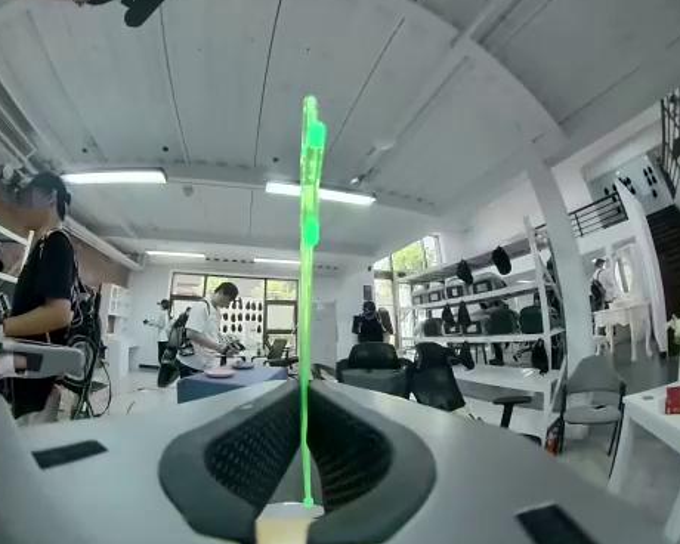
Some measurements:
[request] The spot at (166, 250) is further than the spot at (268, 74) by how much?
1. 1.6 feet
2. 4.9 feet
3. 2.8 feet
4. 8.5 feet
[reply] 4
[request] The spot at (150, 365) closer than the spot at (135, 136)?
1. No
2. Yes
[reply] 1
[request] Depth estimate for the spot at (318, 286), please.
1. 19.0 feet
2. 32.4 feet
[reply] 1
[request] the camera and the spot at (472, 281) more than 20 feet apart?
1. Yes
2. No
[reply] 2
